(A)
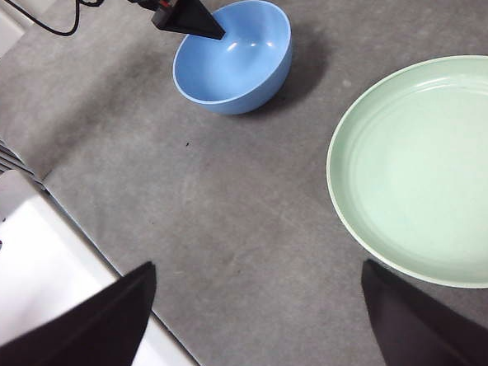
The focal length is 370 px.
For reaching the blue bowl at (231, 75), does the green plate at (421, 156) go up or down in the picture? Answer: up
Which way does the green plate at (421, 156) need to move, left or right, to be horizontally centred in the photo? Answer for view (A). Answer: left
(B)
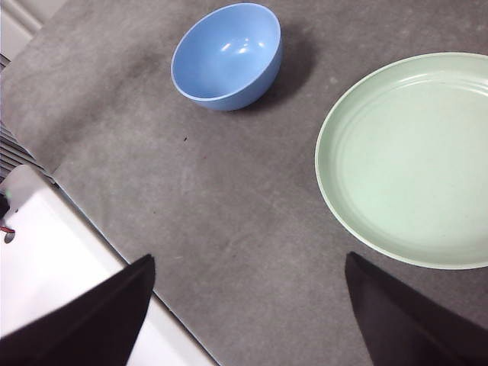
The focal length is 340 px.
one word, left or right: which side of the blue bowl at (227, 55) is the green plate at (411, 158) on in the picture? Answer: right
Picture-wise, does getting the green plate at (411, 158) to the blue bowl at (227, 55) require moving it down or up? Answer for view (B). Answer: up
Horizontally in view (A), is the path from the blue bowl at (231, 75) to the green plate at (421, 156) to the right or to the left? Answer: right
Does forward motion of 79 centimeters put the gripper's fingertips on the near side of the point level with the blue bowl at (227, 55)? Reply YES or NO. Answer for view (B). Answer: NO.
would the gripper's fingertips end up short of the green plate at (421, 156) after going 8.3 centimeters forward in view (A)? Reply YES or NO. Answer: YES.
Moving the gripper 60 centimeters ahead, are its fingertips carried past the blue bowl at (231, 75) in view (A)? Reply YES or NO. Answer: YES.
